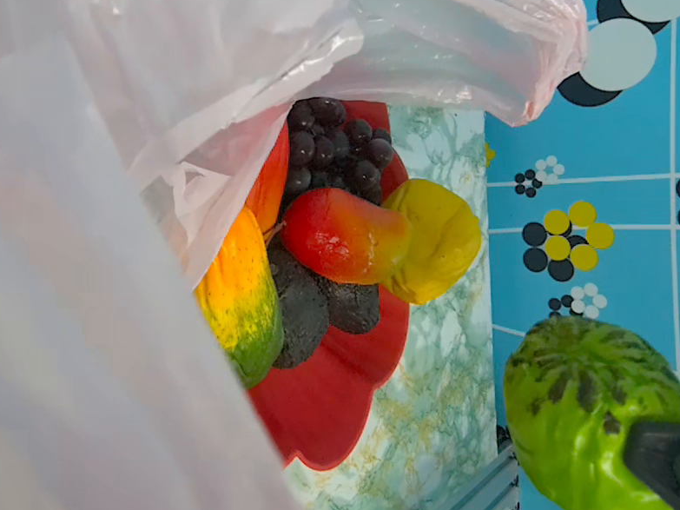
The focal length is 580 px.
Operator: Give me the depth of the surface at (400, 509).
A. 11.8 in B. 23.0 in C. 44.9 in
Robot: B. 23.0 in
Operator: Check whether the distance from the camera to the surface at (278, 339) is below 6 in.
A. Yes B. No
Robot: B. No
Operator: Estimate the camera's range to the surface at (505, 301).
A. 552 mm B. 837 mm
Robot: B. 837 mm
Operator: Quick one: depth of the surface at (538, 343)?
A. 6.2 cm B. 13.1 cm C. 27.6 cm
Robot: C. 27.6 cm
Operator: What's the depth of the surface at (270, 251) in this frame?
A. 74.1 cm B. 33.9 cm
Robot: B. 33.9 cm
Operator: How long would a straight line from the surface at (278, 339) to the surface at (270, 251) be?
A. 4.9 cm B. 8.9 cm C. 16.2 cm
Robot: A. 4.9 cm
